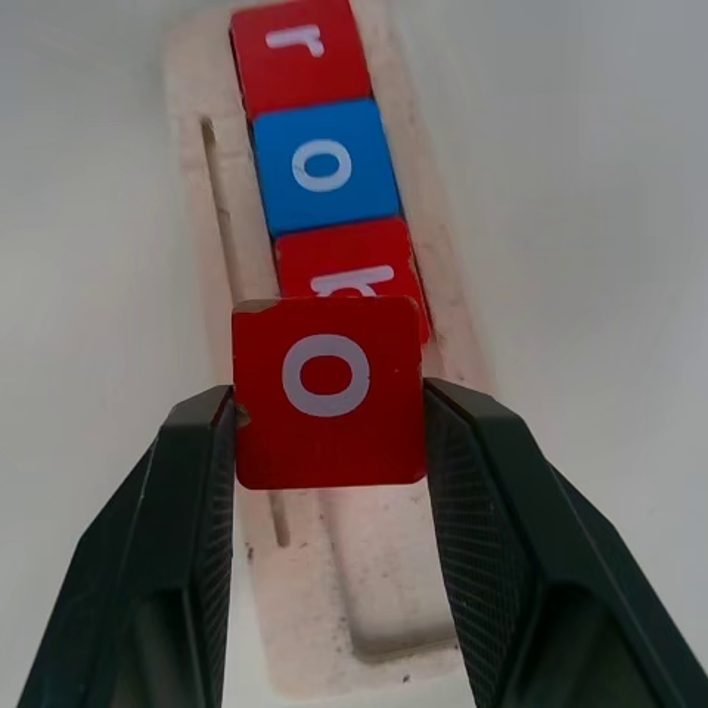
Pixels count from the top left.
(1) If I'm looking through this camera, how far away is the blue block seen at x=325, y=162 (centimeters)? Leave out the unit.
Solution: 13.7
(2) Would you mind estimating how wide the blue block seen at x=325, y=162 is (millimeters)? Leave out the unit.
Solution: 31
